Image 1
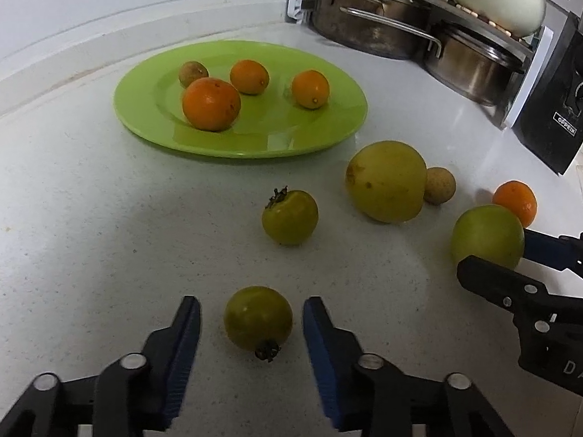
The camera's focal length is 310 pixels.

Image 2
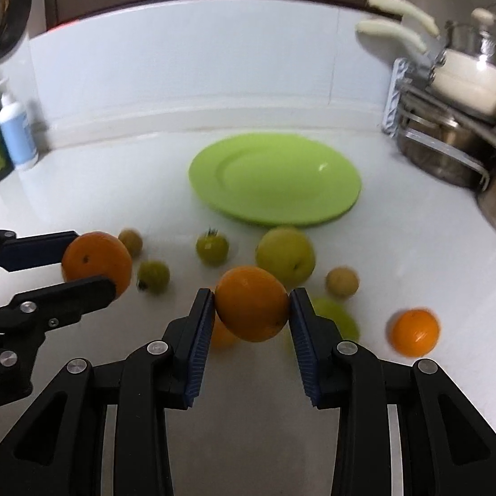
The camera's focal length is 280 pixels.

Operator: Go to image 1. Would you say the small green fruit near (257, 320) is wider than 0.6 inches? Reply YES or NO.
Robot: YES
